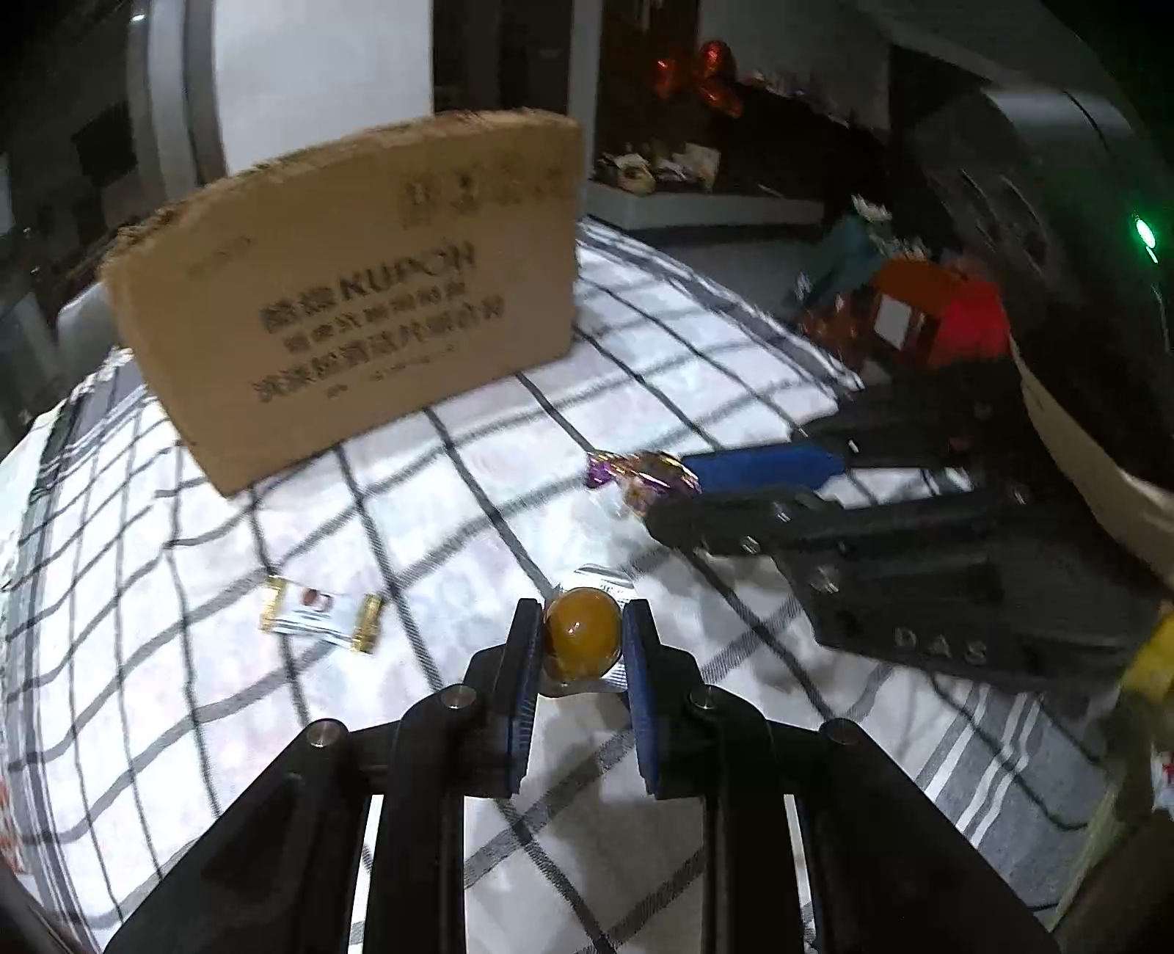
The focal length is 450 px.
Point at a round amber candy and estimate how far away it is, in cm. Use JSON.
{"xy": [585, 617], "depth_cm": 12.5}
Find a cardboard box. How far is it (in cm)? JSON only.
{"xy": [332, 289], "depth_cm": 16.1}
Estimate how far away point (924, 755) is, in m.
0.131
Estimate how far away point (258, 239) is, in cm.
12.2
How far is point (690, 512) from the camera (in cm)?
12.7
